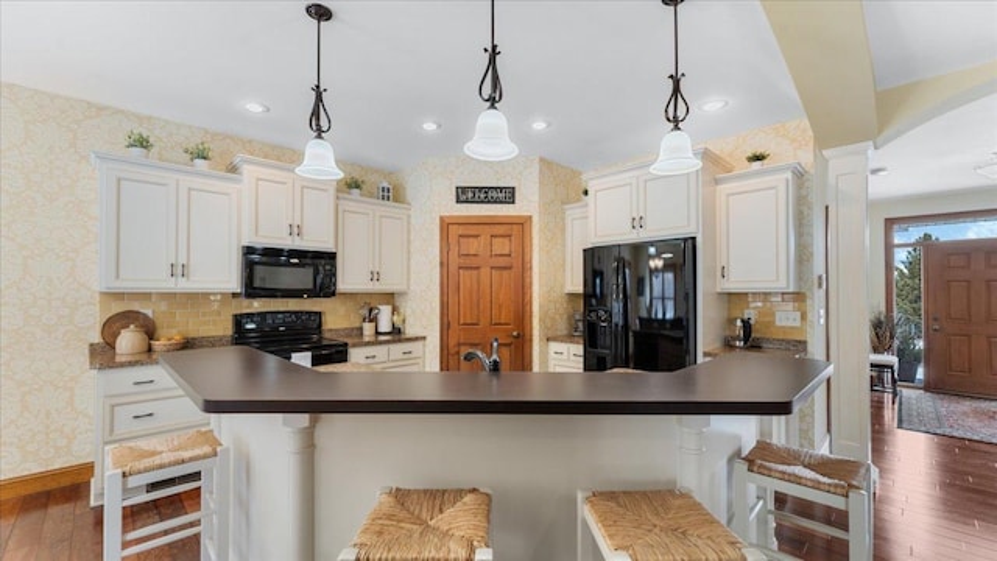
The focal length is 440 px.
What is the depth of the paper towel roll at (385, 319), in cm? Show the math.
Edge pixels: (384, 304), (384, 334)
Physical size ≈ 30.2 cm
Size in the image = 334 - 304 = 30 px
Distance from the camera = focal length × physical size / size in the image = 440 × 30.2 / 30 = 442.9 cm
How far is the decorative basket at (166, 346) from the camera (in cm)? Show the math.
Edge pixels: (150, 346), (186, 345)
Physical size ≈ 25.5 cm
Size in the image = √((186 - 150)² + (346 - 345)²) = 36 px
Distance from the camera = focal length × physical size / size in the image = 440 × 25.5 / 36 = 311.7 cm
